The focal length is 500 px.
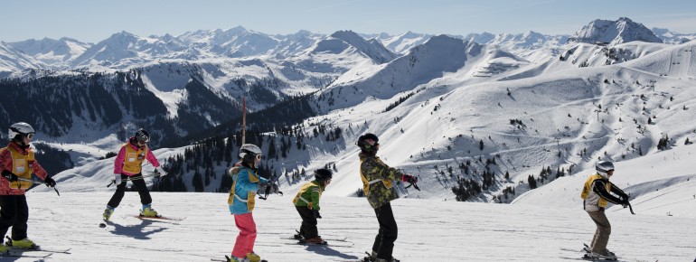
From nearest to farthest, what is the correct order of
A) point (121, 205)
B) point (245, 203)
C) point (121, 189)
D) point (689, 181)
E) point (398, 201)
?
point (245, 203) → point (121, 189) → point (121, 205) → point (398, 201) → point (689, 181)

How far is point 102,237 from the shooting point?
41.1 feet

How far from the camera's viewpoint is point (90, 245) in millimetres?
11508

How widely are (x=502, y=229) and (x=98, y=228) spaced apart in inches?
467

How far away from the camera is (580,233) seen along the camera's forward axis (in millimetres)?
15438

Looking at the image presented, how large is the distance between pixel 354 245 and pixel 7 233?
845 cm

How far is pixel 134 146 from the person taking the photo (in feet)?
47.9

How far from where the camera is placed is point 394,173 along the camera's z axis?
30.1 ft

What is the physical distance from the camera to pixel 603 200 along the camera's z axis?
37.5ft

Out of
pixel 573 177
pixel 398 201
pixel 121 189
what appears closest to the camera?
pixel 121 189

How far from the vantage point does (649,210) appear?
2853 cm

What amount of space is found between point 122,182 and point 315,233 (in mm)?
6131

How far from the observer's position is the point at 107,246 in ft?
37.7

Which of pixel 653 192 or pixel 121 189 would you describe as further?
pixel 653 192

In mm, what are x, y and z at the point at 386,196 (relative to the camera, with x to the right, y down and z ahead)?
(732, 1249, 9516)

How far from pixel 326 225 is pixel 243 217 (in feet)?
20.6

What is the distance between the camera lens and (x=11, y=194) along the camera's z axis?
10.5 m

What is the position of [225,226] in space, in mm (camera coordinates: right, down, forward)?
(-3625, 2822, 14773)

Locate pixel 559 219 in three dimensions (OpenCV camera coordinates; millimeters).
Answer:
(7537, 3166, 17750)

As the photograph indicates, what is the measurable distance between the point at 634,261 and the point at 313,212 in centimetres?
770

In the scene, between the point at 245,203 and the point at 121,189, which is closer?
the point at 245,203

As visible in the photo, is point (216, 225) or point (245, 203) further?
point (216, 225)

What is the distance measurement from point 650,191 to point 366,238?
32.4 metres
